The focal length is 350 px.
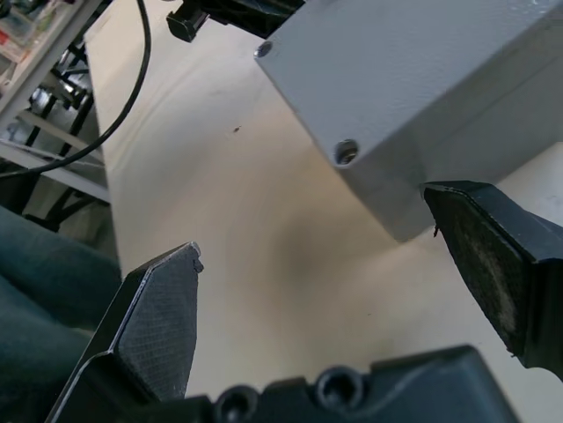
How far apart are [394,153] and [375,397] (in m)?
0.07

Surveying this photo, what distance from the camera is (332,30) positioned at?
0.12 m

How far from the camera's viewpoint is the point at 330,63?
113mm

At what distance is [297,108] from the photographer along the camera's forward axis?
11.2cm

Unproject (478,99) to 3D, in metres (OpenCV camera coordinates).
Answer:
(0.052, -0.029, 0.090)

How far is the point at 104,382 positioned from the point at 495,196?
8.8 cm

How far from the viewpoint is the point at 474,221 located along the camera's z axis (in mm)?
74

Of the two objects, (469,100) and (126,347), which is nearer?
(126,347)

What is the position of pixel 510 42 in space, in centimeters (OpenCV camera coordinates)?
(5.4, -3.9, 8.0)

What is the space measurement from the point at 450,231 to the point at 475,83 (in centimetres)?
3.8

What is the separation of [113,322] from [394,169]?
0.08 m

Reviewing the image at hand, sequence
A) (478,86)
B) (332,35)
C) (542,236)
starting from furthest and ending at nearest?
(332,35) > (478,86) > (542,236)

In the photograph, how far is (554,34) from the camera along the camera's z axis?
0.08 meters

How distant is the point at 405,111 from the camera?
8.8cm

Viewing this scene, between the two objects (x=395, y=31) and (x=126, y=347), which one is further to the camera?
(x=395, y=31)

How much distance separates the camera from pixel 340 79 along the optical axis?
0.11 m

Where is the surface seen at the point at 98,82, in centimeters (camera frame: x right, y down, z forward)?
(-25.2, -17.3, 46.8)

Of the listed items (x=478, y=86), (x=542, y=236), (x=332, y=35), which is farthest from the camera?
(x=332, y=35)

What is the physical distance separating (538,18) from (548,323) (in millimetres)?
68

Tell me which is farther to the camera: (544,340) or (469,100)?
(469,100)

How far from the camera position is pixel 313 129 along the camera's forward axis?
10.4 cm

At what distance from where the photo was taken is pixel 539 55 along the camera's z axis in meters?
0.09
